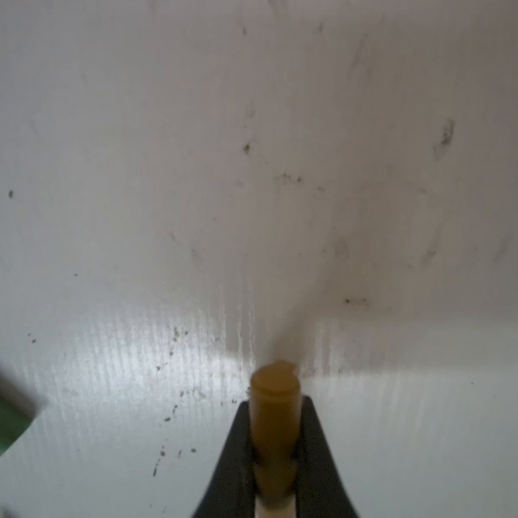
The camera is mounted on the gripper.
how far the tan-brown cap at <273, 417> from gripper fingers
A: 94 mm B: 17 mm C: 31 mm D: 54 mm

B

